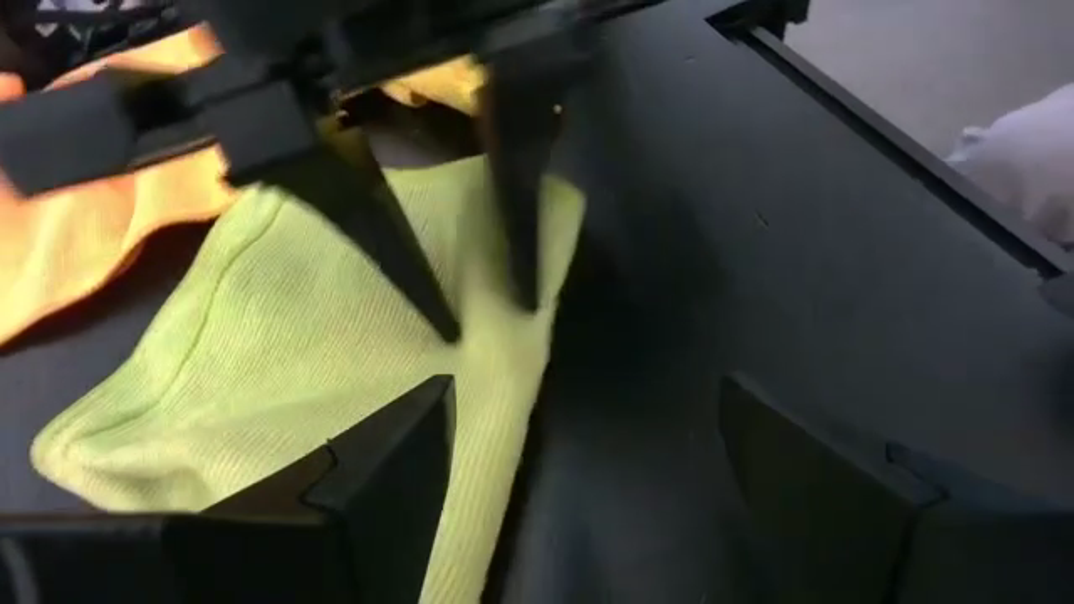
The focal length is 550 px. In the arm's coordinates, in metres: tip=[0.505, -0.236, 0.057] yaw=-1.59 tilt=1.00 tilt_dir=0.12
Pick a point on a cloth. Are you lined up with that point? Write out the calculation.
Cloth: pixel (76, 229)
Going straight down, the gripper lands at: (619, 483)
Error right in the picture ≈ -0.242 m
Error up in the picture ≈ 0.131 m
Picture right, in the arm's axes = (cos(yaw), sin(yaw)) = (cos(-1.59), sin(-1.59)) = (-0.019, -1.000)
Picture up, in the arm's axes = (-sin(yaw), cos(yaw)) = (1.000, -0.019)
Move = error right · picture right + error up · picture up = -0.242 · (-0.019, -1.000) + 0.131 · (1.000, -0.019) = (0.136, 0.240) m
Target = tip + move = (0.505, -0.236) + (0.136, 0.240) = (0.641, 0.004) m
Length of the move = √(0.136² + 0.240²) = 0.276 m
Lined up (within 0.02 m)? 0.276 ≥ 0.02, so no
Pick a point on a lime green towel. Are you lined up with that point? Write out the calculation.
Lime green towel: pixel (286, 344)
Going straight down, the gripper lands at: (619, 483)
Error right in the picture ≈ -0.113 m
Error up in the picture ≈ 0.055 m
Picture right, in the arm's axes = (cos(yaw), sin(yaw)) = (cos(-1.59), sin(-1.59)) = (-0.019, -1.000)
Picture up, in the arm's axes = (-sin(yaw), cos(yaw)) = (1.000, -0.019)
Move = error right · picture right + error up · picture up = -0.113 · (-0.019, -1.000) + 0.055 · (1.000, -0.019) = (0.057, 0.112) m
Target = tip + move = (0.505, -0.236) + (0.057, 0.112) = (0.562, -0.124) m
Length of the move = √(0.057² + 0.112²) = 0.126 m
Lined up (within 0.02 m)? 0.126 ≥ 0.02, so no
